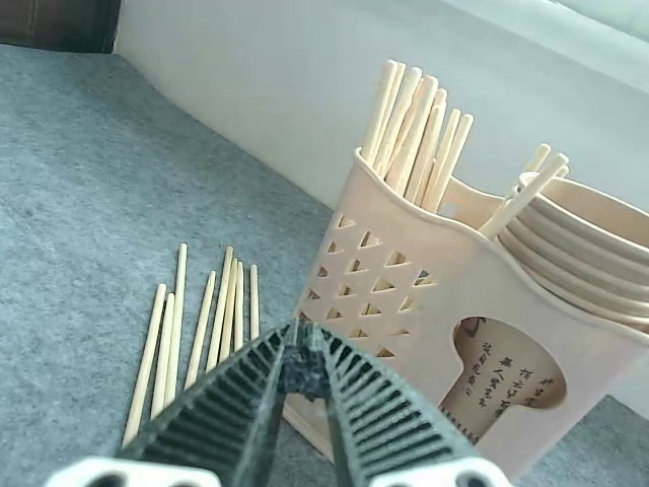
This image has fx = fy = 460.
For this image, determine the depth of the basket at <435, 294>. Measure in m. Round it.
about 0.20 m
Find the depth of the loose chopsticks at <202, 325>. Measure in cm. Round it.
about 30 cm
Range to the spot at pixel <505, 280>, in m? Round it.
about 0.18 m
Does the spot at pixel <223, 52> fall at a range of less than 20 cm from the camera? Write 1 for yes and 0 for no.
0
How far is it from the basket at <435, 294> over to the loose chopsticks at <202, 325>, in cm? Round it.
about 17 cm
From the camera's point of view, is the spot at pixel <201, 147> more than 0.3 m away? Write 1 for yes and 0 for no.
1
